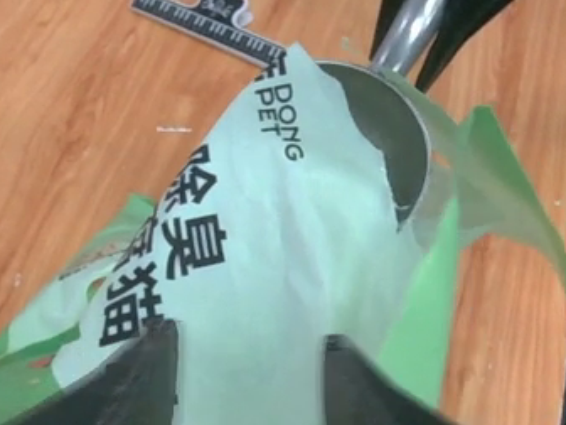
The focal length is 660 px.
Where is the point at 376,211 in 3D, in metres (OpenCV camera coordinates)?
(0.030, 0.000, 0.214)

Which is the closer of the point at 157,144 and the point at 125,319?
the point at 125,319

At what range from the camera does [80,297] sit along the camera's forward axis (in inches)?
12.54

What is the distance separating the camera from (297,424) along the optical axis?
0.641 feet

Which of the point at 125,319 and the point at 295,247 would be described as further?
the point at 125,319

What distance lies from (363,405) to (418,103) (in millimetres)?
172

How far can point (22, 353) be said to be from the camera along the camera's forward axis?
314mm

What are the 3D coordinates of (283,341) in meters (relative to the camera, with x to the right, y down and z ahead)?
(0.000, 0.040, 0.203)

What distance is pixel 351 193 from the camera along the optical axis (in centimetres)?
21.6

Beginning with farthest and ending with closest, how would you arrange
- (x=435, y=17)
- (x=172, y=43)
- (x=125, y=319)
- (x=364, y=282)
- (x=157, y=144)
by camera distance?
(x=172, y=43)
(x=157, y=144)
(x=435, y=17)
(x=125, y=319)
(x=364, y=282)

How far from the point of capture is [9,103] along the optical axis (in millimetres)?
509

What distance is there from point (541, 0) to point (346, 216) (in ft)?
1.39

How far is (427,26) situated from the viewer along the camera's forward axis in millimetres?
261

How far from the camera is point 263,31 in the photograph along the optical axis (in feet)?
1.77

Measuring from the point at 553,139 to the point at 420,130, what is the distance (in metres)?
0.28

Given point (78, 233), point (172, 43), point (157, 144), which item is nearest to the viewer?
point (78, 233)

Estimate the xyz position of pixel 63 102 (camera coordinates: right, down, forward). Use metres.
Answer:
(-0.171, -0.085, 0.509)

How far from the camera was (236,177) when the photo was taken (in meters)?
0.22

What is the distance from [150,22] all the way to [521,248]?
339 mm

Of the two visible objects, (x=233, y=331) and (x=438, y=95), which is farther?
(x=438, y=95)

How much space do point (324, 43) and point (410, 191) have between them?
1.074ft

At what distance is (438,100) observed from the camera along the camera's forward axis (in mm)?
499

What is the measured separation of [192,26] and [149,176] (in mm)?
140
